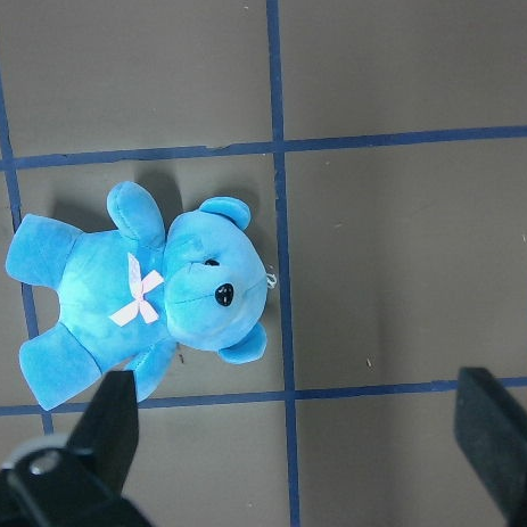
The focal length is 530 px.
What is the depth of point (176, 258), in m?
0.413
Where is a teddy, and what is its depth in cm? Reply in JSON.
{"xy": [140, 293], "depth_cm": 41.4}
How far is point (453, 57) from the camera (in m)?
0.451
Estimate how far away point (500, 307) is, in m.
0.483
